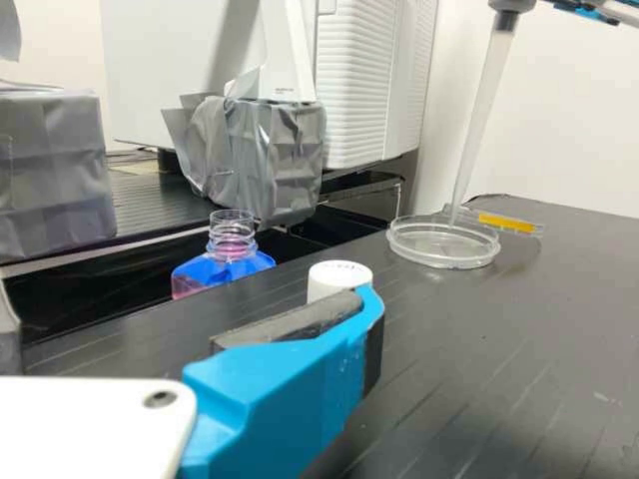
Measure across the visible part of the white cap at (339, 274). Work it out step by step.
Physical size ≈ 3.9 cm
Edges: (307, 284), (367, 267)
Size in pixels = √((367 - 307)² + (284 - 267)²) = 62 px
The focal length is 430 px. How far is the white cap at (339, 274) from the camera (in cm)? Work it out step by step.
Depth = focal length × physical size / size in pixels = 430 × 3.9 / 62 = 27.0 cm
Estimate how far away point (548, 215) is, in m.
0.526
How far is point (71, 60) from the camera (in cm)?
75.6
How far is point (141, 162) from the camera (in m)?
0.735
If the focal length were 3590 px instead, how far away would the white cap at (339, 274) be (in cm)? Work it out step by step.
Depth = focal length × physical size / size in pixels = 3590 × 3.9 / 62 = 225.8 cm
